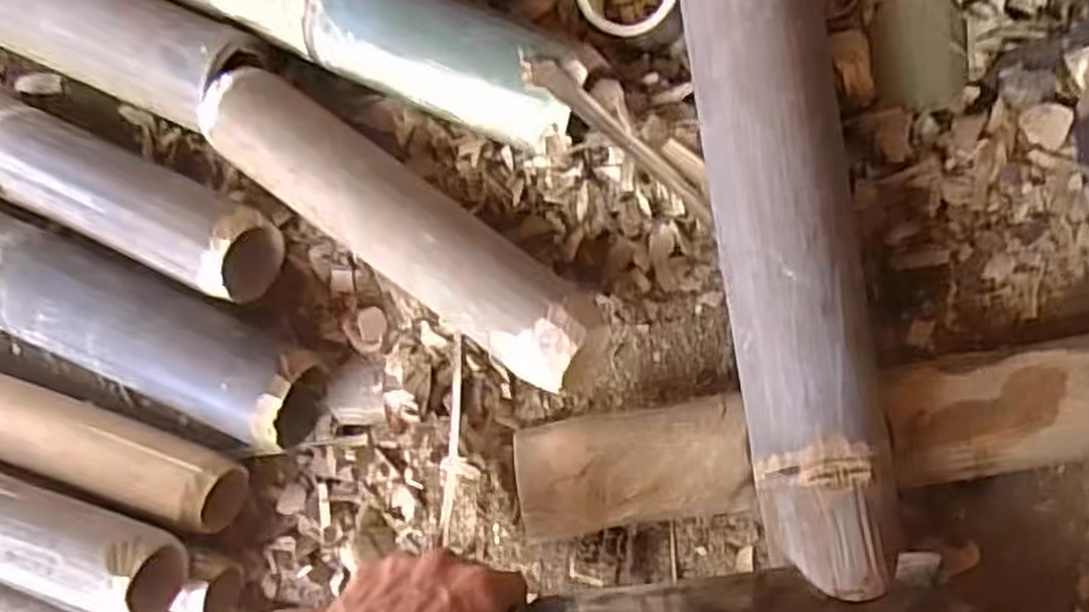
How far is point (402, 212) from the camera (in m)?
0.459
